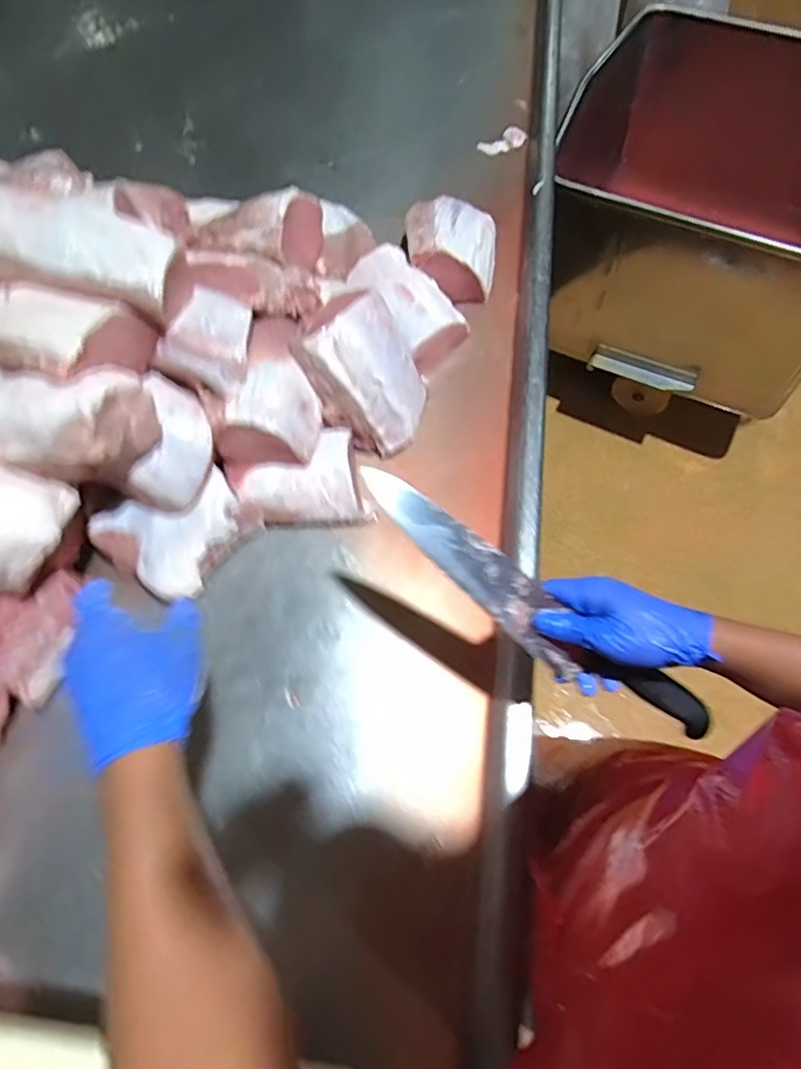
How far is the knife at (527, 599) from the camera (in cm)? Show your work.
Opposite edges: (363, 481), (706, 734)
Physical size across the line of sight ≈ 36.0 cm
Size in pixels = sqrt((706 - 363)^2 + (734 - 481)^2) = 426 px
Focal length ≈ 590 px
Distance = focal length * physical size / size in pixels = 590 * 36.0 / 426 = 49.9 cm
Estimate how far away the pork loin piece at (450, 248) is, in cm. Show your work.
Opposite edges: (454, 197), (455, 303)
Physical size across the line of sight ≈ 14.9 cm
Size in pixels = sqrt((455 - 454)^2 + (303 - 197)^2) = 106 px
Distance = focal length * physical size / size in pixels = 590 * 14.9 / 106 = 82.9 cm
